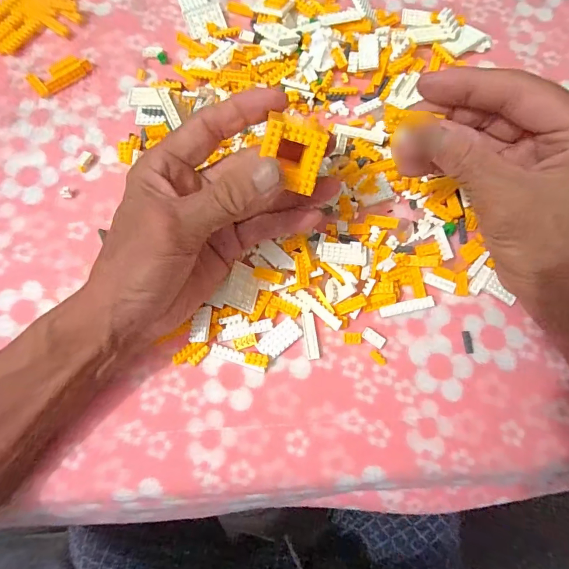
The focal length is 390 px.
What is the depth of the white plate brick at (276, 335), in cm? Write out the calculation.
Edges: (261, 353), (296, 323)
Physical span: about 3.2 cm
Span in the image = sqrt((296 - 261)^2 + (353 - 323)^2) = 46 px
Distance = focal length * physical span / span in the image = 390 * 3.2 / 46 = 27.1 cm
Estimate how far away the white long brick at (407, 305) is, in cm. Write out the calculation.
Edges: (379, 313), (434, 300)
Physical span: about 4.1 cm
Span in the image = sqrt((434 - 379)^2 + (313 - 300)^2) = 57 px
Distance = focal length * physical span / span in the image = 390 * 4.1 / 57 = 28.1 cm
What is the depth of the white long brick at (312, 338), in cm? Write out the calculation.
Edges: (306, 311), (314, 360)
Physical span: about 3.5 cm
Span in the image = sqrt((314 - 306)^2 + (360 - 311)^2) = 50 px
Distance = focal length * physical span / span in the image = 390 * 3.5 / 50 = 27.3 cm
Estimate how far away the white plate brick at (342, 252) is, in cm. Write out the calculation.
Edges: (316, 251), (367, 255)
Physical span: about 3.6 cm
Span in the image = sqrt((367 - 316)^2 + (255 - 251)^2) = 51 px
Distance = focal length * physical span / span in the image = 390 * 3.6 / 51 = 27.5 cm
